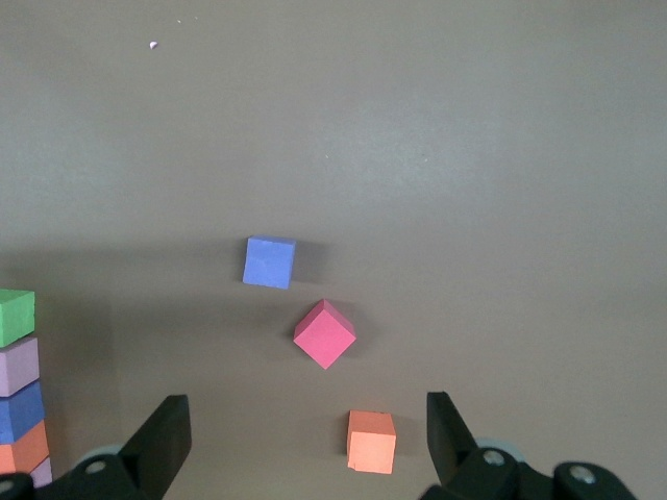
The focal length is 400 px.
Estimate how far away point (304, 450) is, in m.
0.61
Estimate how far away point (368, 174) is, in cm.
55.7
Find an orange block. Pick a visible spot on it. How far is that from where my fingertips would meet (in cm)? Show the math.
Where the fingertips would meet: at (309, 398), depth ≈ 16.4 cm
Orange block: at (371, 432), depth ≈ 55.4 cm
Ahead = object depth - fingertip depth = 55.4 - 16.4 = 39.0 cm
Right of the fingertips ≈ 6.0 cm
Down from the fingertips ≈ 19.0 cm
Distance = √(ahead² + right² + down²) = √(39.0² + 6.0² + 19.0²) = 43.8 cm
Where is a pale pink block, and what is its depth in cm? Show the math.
Location: (19, 358)
Edge pixels: (19, 340), (19, 389)
Apparent size = 389 - 340 = 49 px
Real size ≈ 6.8 cm
Distance = focal length · real size / apparent size = 400 · 6.8 / 49 = 55.5 cm
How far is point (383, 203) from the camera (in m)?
0.56
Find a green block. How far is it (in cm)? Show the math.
Location: (17, 302)
Edge pixels: (17, 291), (17, 339)
Apparent size = 339 - 291 = 48 px
Real size ≈ 6.6 cm
Distance = focal length · real size / apparent size = 400 · 6.6 / 48 = 55.0 cm
